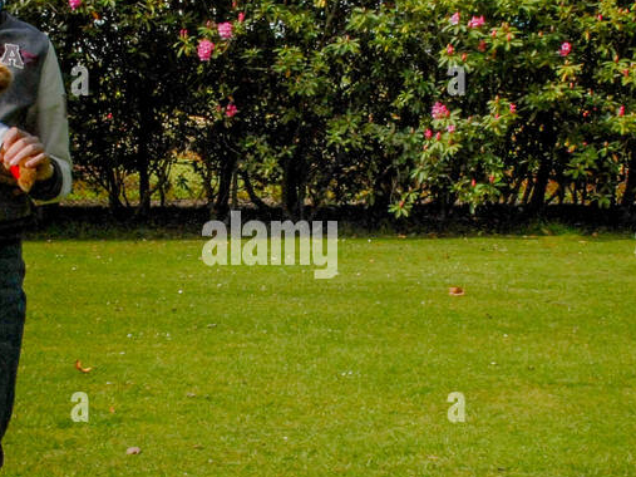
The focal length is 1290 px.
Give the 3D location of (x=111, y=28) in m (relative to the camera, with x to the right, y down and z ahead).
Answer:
(-2.48, -2.51, 15.55)

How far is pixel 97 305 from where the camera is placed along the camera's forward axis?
1005 centimetres

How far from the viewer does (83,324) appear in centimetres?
919

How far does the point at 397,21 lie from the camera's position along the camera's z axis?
15.9 m

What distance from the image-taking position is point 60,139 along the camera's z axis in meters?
3.26

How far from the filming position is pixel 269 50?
16.0 m

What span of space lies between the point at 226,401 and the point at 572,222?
36.9 ft

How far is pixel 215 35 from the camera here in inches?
607

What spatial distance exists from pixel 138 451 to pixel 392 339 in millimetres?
3167

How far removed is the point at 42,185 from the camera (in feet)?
10.0

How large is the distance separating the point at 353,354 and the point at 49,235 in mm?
8017

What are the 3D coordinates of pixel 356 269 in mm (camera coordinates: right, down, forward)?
(375, 303, 12633)

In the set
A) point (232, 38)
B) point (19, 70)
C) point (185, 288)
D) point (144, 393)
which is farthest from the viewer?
point (232, 38)

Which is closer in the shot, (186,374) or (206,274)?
(186,374)

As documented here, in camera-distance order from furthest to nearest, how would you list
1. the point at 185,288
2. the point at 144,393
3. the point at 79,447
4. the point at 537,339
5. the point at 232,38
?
the point at 232,38, the point at 185,288, the point at 537,339, the point at 144,393, the point at 79,447

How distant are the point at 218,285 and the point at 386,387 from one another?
406cm

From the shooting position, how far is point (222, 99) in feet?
52.8

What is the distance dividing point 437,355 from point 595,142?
916 centimetres

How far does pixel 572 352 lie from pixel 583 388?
1060 millimetres

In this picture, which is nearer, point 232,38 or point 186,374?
point 186,374

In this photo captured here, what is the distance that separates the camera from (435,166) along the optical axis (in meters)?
16.0

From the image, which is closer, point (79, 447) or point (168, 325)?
point (79, 447)

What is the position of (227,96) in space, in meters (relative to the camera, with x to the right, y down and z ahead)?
(-1.12, -1.76, 16.09)
